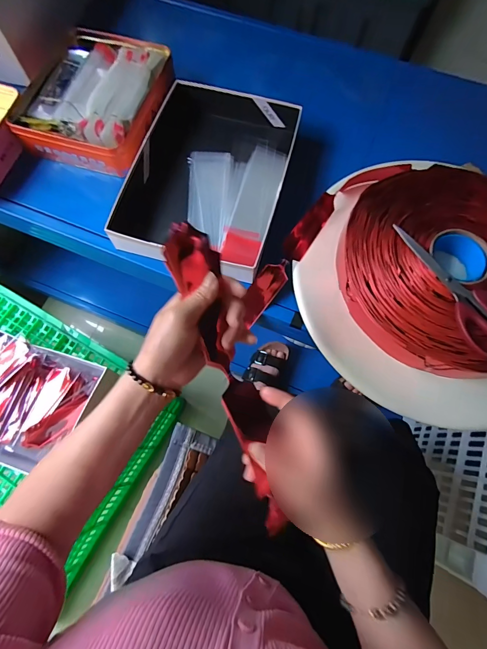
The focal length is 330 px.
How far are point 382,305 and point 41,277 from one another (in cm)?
109.6

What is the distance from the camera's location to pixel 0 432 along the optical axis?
578mm

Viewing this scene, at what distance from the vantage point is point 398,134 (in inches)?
23.49

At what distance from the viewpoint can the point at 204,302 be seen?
30.3cm

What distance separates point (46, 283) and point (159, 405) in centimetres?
101.3

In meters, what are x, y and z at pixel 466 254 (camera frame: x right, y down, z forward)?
(0.306, -0.096, 0.454)

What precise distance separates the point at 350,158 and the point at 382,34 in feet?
2.739

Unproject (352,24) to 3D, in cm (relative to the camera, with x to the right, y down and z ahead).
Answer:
(34.7, -95.3, 105.4)

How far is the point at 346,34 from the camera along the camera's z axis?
3.537 ft

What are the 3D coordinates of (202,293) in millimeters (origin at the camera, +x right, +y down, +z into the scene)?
(-37, -29, 304)

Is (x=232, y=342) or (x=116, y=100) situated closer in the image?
(x=232, y=342)

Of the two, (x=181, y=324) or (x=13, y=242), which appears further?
(x=13, y=242)

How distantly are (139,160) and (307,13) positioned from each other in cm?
99.8

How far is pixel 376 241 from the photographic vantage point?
0.443 meters

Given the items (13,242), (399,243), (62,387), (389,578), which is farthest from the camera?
(13,242)

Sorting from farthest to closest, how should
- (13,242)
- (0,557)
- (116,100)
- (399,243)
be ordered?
(13,242) → (116,100) → (399,243) → (0,557)

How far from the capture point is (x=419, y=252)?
43.6 cm

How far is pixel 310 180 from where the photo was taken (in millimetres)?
561

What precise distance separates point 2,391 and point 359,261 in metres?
0.630

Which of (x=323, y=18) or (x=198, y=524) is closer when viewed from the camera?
(x=198, y=524)

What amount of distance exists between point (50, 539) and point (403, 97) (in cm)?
87.7

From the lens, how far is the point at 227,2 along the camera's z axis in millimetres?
1084

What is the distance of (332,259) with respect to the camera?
475 millimetres
